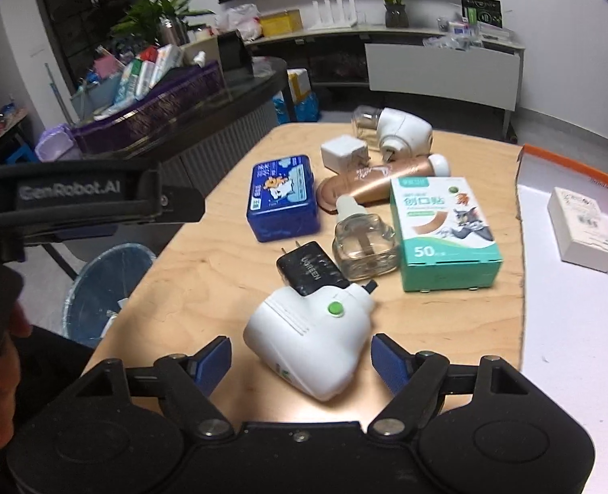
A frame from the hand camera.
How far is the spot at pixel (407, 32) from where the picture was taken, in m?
About 0.921 m
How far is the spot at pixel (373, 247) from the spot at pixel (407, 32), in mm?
About 1180 mm
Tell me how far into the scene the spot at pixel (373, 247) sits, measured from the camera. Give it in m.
About 0.208 m
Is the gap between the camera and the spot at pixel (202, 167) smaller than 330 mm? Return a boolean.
False
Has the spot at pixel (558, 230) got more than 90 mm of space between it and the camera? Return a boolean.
True
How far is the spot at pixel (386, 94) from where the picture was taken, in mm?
About 1421 mm
